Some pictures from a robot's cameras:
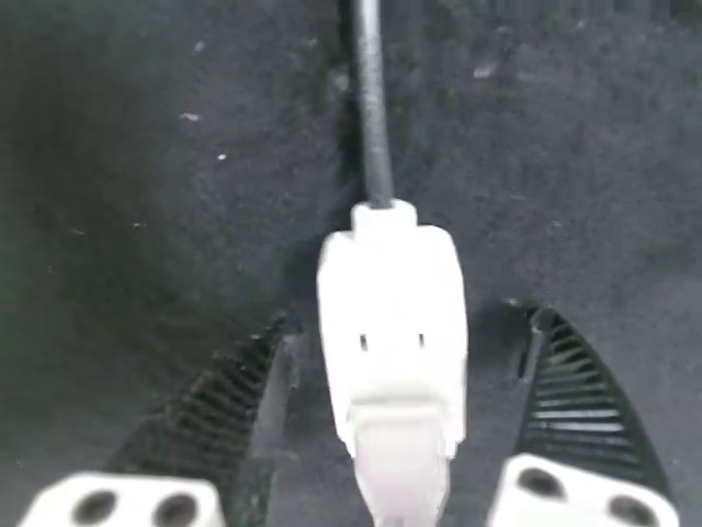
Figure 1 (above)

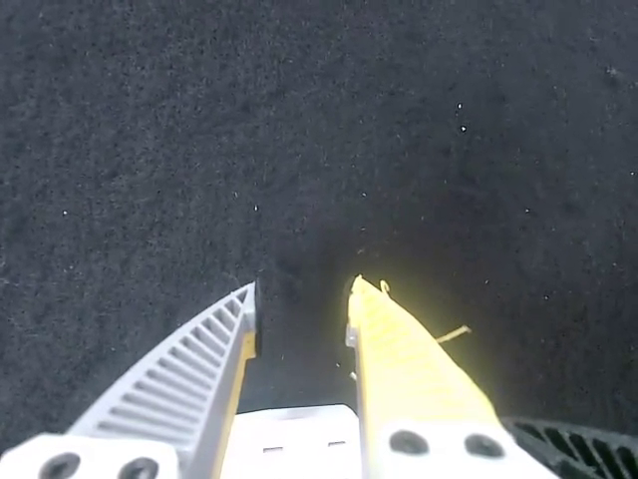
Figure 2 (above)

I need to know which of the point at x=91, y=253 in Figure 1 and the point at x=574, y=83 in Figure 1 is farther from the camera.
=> point at x=91, y=253 in Figure 1
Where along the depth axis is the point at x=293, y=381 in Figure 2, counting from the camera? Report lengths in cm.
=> 17.0
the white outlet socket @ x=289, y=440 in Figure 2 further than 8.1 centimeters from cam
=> yep
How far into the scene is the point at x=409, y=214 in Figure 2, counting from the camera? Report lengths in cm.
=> 18.7
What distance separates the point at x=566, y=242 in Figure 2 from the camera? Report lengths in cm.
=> 19.5
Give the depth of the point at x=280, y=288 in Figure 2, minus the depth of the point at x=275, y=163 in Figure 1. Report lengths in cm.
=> 6.7
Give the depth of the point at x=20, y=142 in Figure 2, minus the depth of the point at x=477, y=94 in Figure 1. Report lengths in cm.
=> 6.8
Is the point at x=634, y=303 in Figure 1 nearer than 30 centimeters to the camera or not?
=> yep
